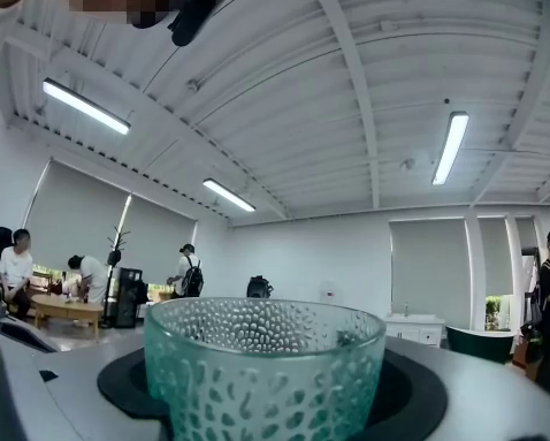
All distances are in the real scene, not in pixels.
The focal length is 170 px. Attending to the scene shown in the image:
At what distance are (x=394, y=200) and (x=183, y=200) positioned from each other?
437.5cm

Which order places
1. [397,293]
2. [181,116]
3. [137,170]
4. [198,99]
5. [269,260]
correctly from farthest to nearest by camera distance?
[269,260] > [137,170] > [397,293] > [181,116] > [198,99]

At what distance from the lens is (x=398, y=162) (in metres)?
2.13

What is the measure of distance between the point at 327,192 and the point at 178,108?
260.4 centimetres

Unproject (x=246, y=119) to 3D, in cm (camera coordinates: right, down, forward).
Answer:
(-30.2, -115.1, 183.7)

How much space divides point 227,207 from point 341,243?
2751 millimetres

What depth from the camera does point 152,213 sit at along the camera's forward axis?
127.19 inches

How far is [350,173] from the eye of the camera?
8.307 feet

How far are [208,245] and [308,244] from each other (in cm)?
251.8

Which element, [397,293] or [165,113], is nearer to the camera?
[165,113]

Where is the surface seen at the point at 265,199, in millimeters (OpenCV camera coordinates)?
(-180, -390, 3245)

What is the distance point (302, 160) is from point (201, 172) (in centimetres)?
168.1

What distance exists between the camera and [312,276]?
3305mm

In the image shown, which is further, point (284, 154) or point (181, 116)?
point (284, 154)

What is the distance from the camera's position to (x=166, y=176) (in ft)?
9.70

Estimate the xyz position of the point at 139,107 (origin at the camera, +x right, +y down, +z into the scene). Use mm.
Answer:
(-1422, -1281, 1435)

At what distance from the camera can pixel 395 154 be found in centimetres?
201.8

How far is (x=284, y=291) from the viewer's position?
135.99 inches

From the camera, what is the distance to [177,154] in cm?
241.0

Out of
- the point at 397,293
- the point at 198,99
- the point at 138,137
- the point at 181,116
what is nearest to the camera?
the point at 198,99

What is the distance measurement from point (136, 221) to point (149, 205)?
0.44m

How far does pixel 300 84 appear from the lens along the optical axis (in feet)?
4.68

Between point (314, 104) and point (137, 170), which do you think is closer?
point (314, 104)
